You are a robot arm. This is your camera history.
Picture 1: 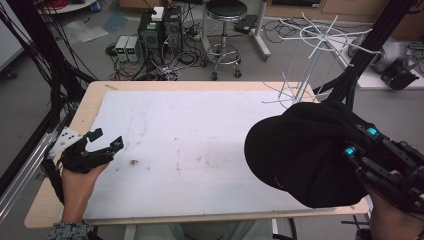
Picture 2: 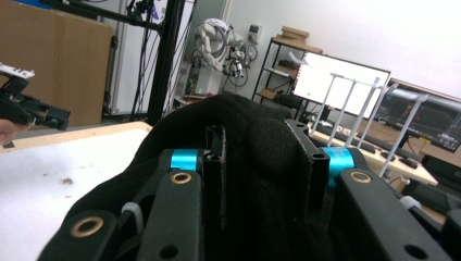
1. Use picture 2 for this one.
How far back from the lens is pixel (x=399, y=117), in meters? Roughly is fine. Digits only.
1.8
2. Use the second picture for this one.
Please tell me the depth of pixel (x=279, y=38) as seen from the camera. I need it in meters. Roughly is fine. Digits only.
3.3
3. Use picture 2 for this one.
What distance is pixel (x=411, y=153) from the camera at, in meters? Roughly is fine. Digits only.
1.7
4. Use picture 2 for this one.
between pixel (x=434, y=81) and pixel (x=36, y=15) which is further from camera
pixel (x=434, y=81)
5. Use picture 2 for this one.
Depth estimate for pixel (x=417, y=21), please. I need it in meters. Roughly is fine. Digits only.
2.7
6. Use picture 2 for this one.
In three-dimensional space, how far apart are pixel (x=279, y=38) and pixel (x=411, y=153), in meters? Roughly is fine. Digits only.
2.3
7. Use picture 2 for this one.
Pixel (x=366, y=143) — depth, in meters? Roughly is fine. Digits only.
1.8
